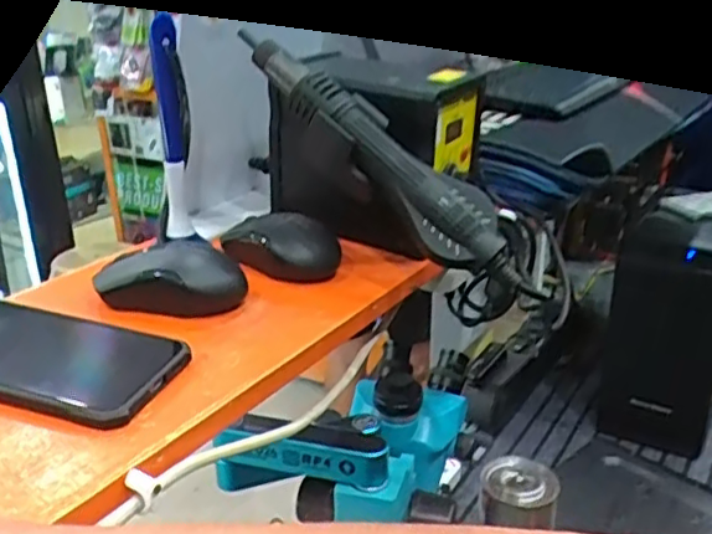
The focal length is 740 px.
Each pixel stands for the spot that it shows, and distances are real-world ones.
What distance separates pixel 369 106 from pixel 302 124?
54mm

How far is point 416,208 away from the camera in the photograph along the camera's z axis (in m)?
0.527

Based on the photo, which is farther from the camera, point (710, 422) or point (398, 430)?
point (710, 422)

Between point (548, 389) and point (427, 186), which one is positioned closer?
point (427, 186)

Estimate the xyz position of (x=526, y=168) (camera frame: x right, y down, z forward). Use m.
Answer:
(0.177, -0.102, 0.764)

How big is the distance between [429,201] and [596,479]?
78.2 cm

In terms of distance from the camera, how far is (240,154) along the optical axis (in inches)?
28.87

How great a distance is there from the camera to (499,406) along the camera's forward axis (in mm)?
1286

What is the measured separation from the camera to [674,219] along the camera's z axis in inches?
49.08

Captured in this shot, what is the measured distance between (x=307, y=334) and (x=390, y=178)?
5.35 inches

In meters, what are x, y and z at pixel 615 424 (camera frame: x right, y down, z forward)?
(0.426, 0.257, 1.207)

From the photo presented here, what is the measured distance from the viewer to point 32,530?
257mm

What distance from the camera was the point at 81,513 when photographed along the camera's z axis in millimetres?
332

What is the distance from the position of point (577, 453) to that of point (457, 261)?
801 mm

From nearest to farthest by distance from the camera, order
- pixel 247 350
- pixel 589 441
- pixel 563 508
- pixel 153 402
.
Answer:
pixel 153 402, pixel 247 350, pixel 563 508, pixel 589 441

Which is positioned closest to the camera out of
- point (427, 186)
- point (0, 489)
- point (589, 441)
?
point (0, 489)

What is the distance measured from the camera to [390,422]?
2.505ft

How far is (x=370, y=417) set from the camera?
0.771 m

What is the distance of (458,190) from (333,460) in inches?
10.76

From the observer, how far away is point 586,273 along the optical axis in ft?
5.293

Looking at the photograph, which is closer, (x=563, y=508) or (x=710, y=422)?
(x=563, y=508)

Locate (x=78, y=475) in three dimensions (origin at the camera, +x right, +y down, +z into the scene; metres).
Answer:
(-0.131, 0.098, 0.348)

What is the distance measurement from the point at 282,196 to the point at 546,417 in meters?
0.882
